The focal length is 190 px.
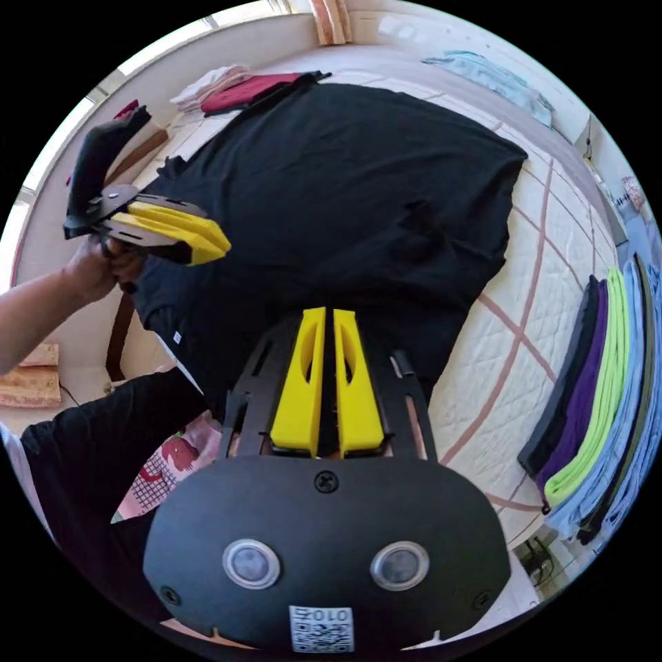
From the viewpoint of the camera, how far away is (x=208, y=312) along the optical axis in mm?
204

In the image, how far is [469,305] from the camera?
6.36 inches

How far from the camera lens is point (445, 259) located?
0.522ft

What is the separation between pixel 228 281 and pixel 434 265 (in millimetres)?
221

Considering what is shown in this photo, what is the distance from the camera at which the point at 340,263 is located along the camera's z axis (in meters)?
0.18

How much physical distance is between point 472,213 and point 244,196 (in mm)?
294

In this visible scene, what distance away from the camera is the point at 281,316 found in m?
0.19

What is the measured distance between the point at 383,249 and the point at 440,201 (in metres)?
0.11

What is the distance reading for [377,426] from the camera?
65mm

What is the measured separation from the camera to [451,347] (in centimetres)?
15.8

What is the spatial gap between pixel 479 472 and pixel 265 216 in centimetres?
40.8

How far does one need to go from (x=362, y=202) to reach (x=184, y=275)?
0.820 ft

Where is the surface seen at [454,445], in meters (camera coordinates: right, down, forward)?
(0.134, 0.116, 0.165)

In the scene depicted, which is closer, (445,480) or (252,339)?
(445,480)

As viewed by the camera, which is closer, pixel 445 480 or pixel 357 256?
pixel 445 480

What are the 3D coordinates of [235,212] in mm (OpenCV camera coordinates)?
(-129, -169, 206)

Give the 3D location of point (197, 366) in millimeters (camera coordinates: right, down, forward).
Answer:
(-172, 36, 211)

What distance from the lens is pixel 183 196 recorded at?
22.8cm

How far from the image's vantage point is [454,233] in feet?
0.54

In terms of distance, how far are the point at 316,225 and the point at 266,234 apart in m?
0.06

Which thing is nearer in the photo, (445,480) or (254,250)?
(445,480)
